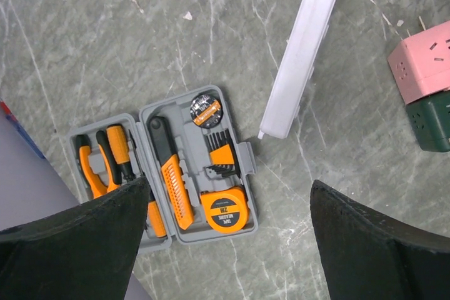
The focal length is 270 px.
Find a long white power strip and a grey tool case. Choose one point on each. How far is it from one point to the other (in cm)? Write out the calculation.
Long white power strip: pixel (310, 27), depth ≈ 25.4 cm
Grey tool case: pixel (203, 180), depth ≈ 36.9 cm
Gap across the image ≈ 19.6 cm
Depth gap = 36.9 - 25.4 = 11.5 cm
Straight-line distance = sqrt(gap across the image^2 + depth gap^2) = sqrt(19.6^2 + 11.5^2) = 22.7 cm
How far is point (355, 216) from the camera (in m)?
0.092
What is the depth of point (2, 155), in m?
0.419
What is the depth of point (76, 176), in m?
0.429
